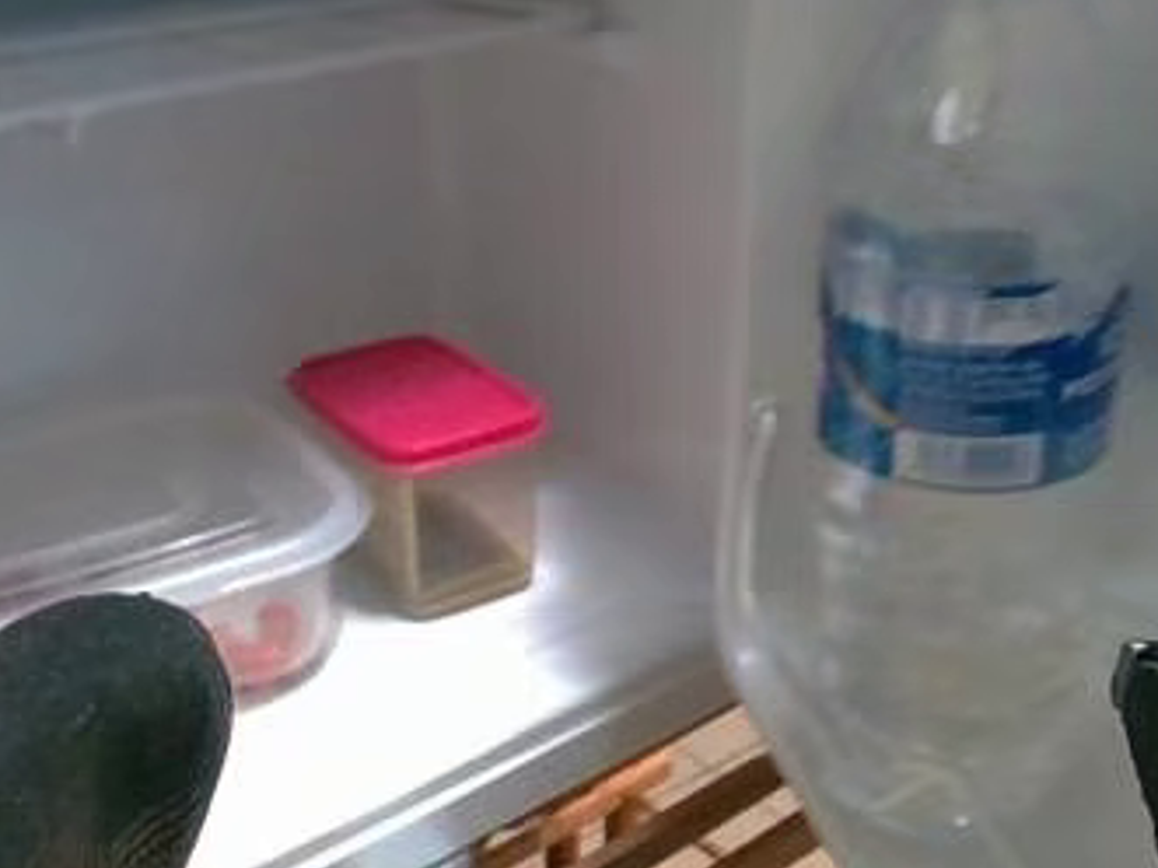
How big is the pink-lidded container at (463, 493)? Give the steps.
Actual size ≈ 10.2 cm
Endpoints: (390, 340), (510, 590)
Size in pixels = √((510 - 390)² + (590 - 340)²) = 277 px
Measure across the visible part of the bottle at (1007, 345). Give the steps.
Actual size ≈ 6.7 cm
Endpoints: (820, 312), (1116, 365)
Size in pixels = √((1116 - 820)² + (365 - 312)²) = 301 px
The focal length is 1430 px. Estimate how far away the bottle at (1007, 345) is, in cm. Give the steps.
Distance from the camera = focal length · actual size / size in pixels = 1430 · 6.7 / 301 = 31.8 cm
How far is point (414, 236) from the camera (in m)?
0.564
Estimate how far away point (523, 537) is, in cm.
50.7
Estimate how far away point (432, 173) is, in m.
0.559
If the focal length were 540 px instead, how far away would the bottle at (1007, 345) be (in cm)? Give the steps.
Distance from the camera = focal length · actual size / size in pixels = 540 · 6.7 / 301 = 12.0 cm
